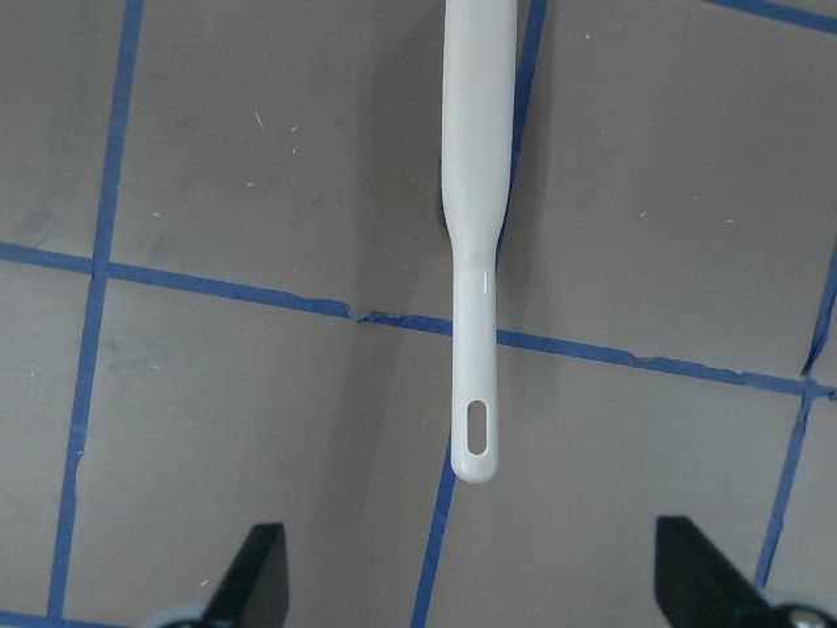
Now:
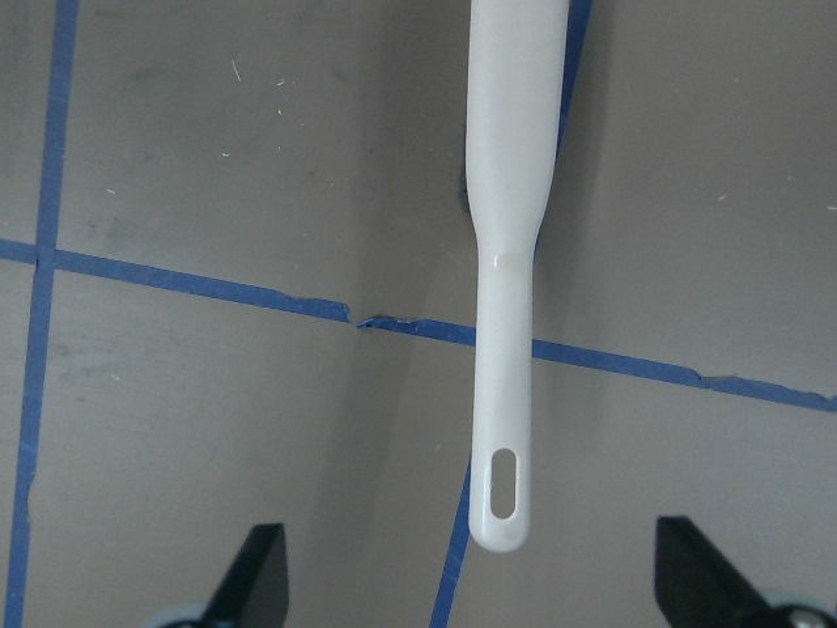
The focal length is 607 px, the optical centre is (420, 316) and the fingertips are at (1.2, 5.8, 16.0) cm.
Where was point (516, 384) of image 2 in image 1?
[485, 354]
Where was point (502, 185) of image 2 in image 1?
[471, 198]
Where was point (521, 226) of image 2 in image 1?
[485, 231]
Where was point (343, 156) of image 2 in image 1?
[343, 181]
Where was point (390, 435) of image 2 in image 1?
[383, 413]
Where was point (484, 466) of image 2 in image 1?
[462, 415]
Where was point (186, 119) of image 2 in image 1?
[218, 155]
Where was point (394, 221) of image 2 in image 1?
[385, 236]
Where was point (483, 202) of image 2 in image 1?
[455, 213]
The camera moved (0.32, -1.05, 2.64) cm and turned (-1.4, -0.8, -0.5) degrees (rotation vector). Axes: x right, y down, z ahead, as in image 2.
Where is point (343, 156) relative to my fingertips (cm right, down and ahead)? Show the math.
Match in image 1: (343, 181)
Lens distortion: small
Corrected for the turn = (343, 181) rotated by (1.4, 0.8, 0.5) degrees = (352, 165)
Shift in x = 352 - 343 = 9 px, too small to triangulate
Estimated depth: about 30.0 cm
Right of the camera = (x - centre x) * depth / focal length = (343 - 420) * 30.0 / 607 = -3.8 cm
Down from the camera = (y - centre y) * depth / focal length = (156 - 316) * 30.0 / 607 = -7.9 cm
From the fingertips = (right, down, depth) - fingertips = (-3.8, -7.9, 30.0) - (1.2, 5.8, 16.0) = (-5.0, -13.7, 14.0) cm
Between the fingers? no
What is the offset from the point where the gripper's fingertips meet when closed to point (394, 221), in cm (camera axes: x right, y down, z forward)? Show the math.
Match in image 1: (385, 236)
Lens distortion: small
Corrected for the turn = (385, 236) rotated by (1.4, 0.8, 0.5) degrees = (394, 221)
Shift in x = 394 - 394 = 0 px, too small to triangulate
Estimated depth: about 30.7 cm
Right of the camera = (x - centre x) * depth / focal length = (394 - 420) * 30.7 / 607 = -1.3 cm
Down from the camera = (y - centre y) * depth / focal length = (221 - 316) * 30.7 / 607 = -4.8 cm
From the fingertips = (right, down, depth) - fingertips = (-1.3, -4.8, 30.7) - (1.2, 5.8, 16.0) = (-2.5, -10.6, 14.7) cm
Between the fingers? no
